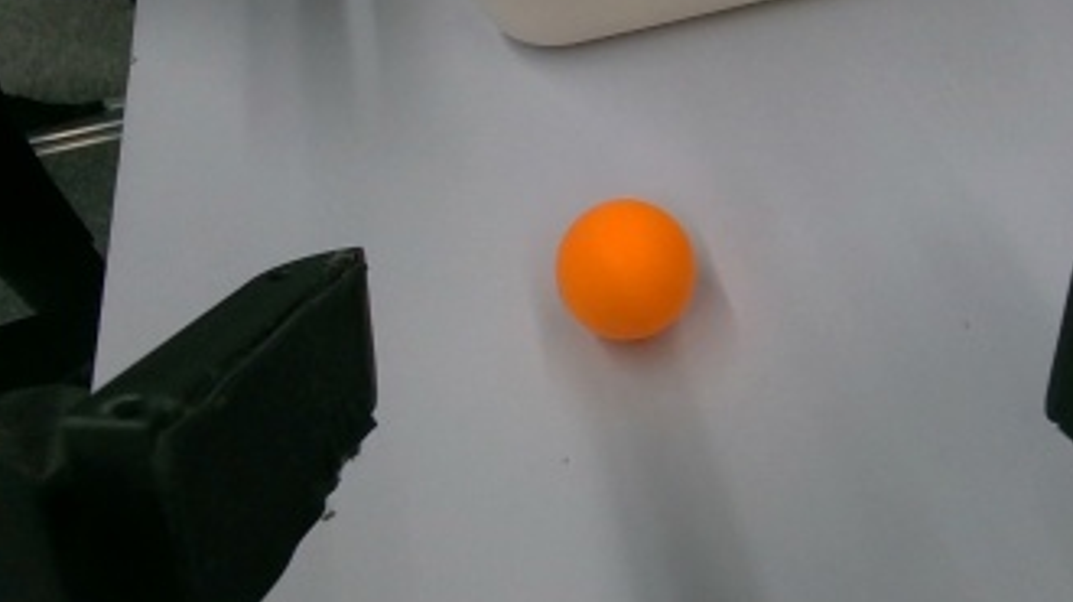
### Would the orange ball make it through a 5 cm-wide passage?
Yes

